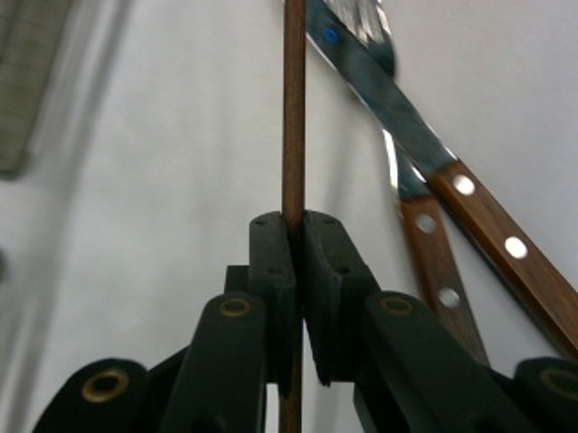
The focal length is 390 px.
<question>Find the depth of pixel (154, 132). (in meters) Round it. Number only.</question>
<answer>0.16</answer>
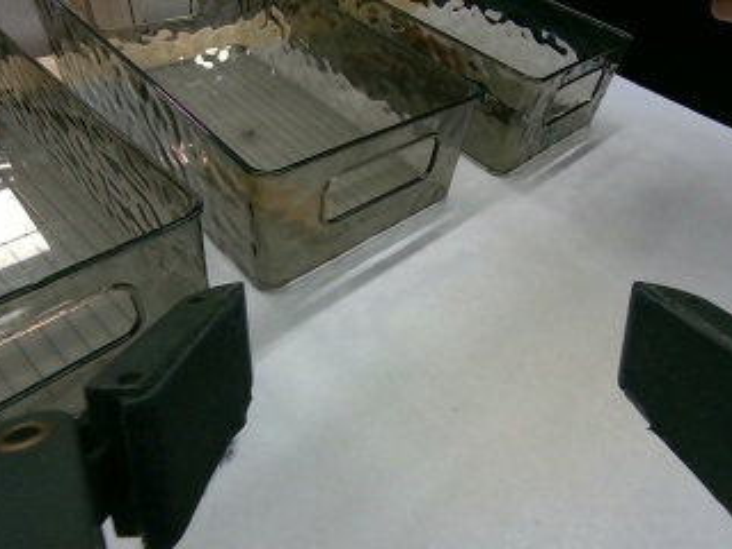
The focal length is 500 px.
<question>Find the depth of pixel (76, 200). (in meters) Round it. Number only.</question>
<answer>0.29</answer>
